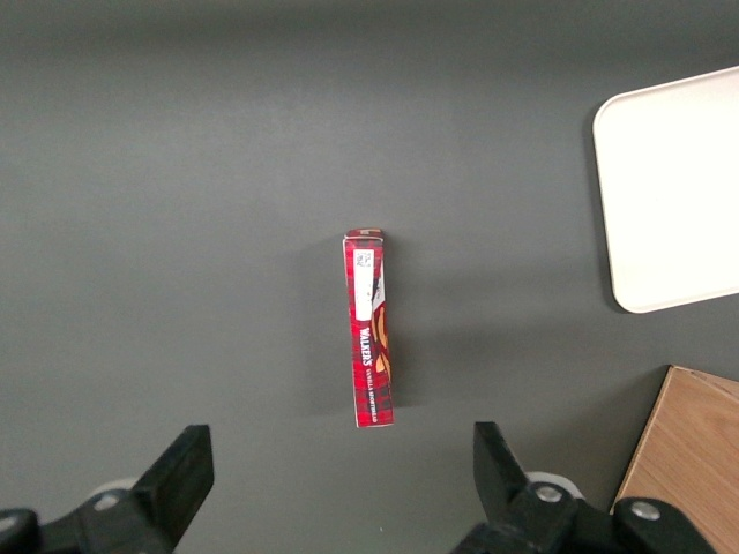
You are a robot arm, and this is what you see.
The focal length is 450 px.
Which way must you shift to be aligned with the cookie box seen at x=370, y=335: left or right?
Right.
What's the distance from my viewpoint to the cookie box seen at x=370, y=335? Roughly is fine.
About 18 inches.
